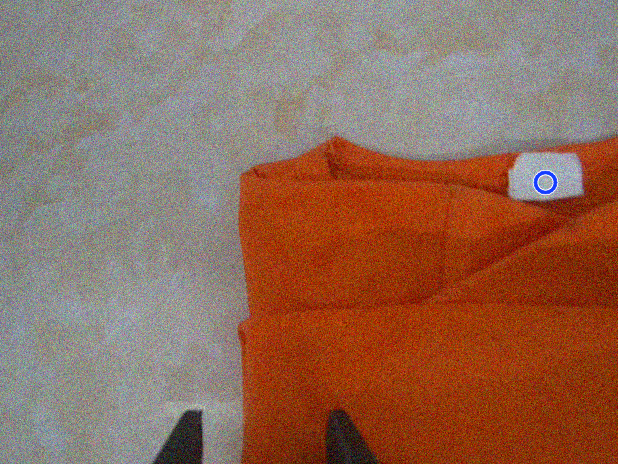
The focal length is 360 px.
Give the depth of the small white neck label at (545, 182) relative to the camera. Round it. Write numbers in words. Fourteen centimetres.
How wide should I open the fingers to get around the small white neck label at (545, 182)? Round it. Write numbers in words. Two centimetres.
